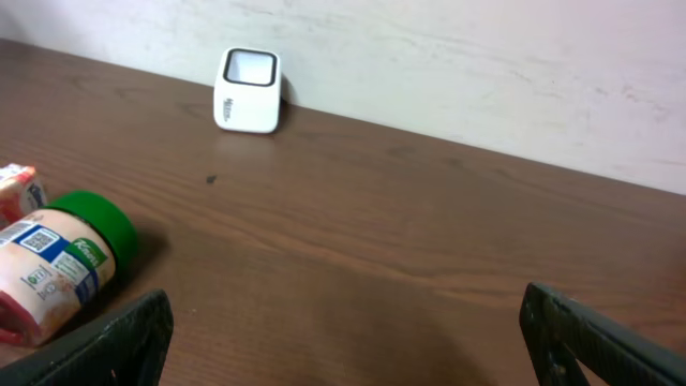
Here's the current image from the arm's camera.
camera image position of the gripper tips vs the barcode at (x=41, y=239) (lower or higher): lower
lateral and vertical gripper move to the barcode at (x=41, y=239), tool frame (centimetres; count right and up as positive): -17.8, -4.0
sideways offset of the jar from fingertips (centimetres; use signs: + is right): -16.8
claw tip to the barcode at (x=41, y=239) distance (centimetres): 20.8
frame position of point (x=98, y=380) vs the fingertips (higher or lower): lower
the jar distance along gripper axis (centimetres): 10.7
